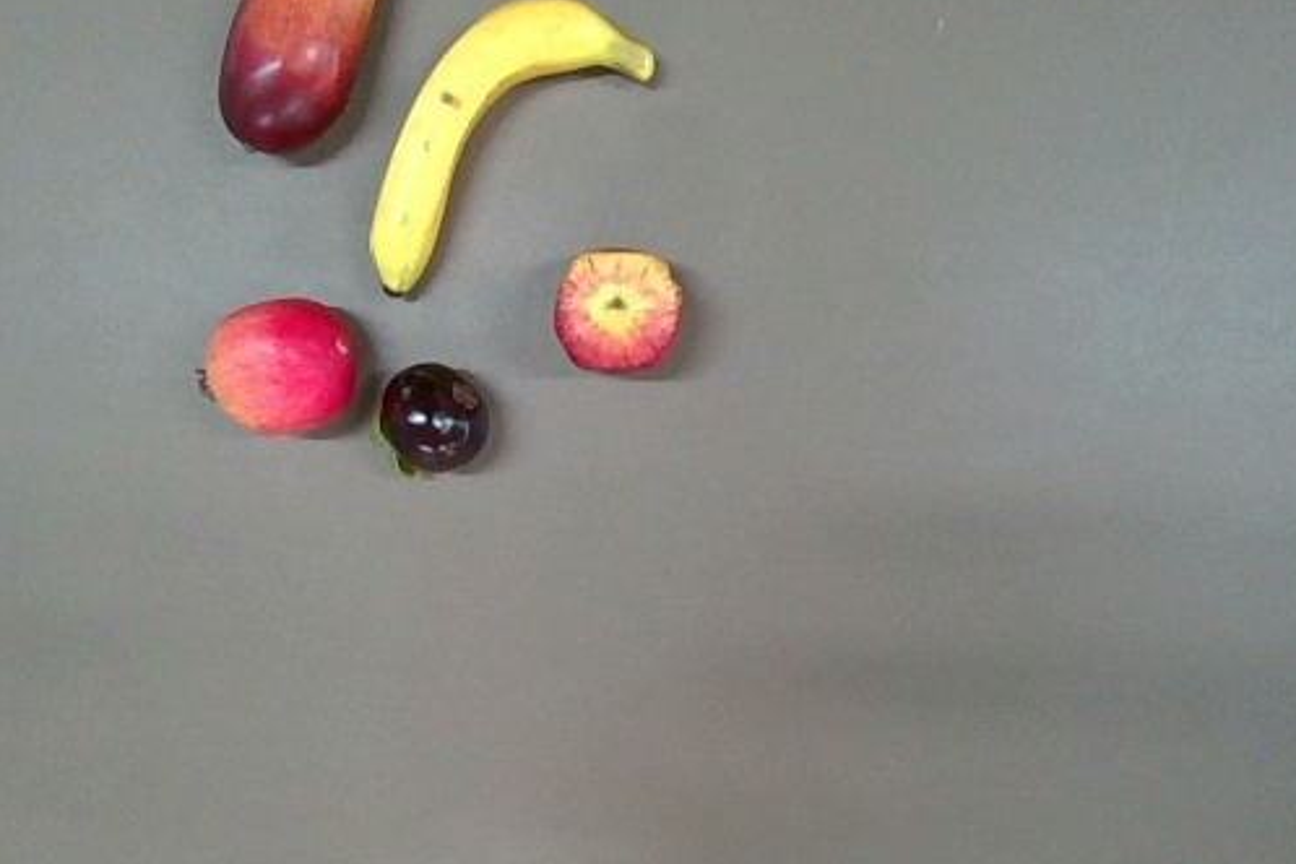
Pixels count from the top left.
Prompt: In the camera view, which way is the small apple seen at (623, 310) from the plain red apple seen at (284, 365): left or right?
Response: Right.

Prompt: In the wrist camera image, does the small apple seen at (623, 310) need to be moved right or left to be at the red-and-yellow mango?
Response: Left.

Prompt: From what you can see, is the dark round fruit seen at (433, 417) narrow enough to fit between fingers opened to 1 inch?
Response: No.

